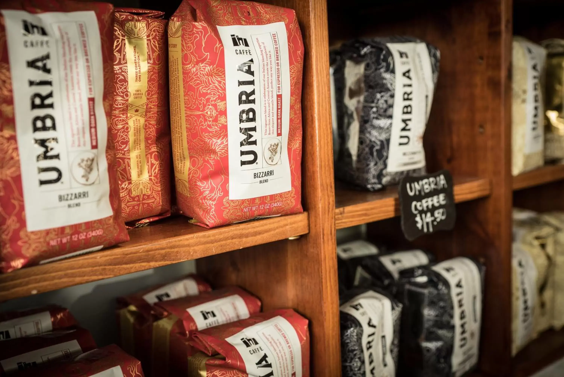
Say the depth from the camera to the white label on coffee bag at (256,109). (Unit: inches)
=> Its depth is about 25.6 inches.
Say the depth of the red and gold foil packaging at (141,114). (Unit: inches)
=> Its depth is about 25.7 inches.
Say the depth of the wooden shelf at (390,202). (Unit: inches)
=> Its depth is about 31.1 inches.
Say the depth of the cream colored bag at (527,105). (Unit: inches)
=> Its depth is about 37.4 inches.
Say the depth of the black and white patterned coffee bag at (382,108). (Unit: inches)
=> Its depth is about 32.3 inches.
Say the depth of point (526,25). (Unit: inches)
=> Its depth is about 46.5 inches.
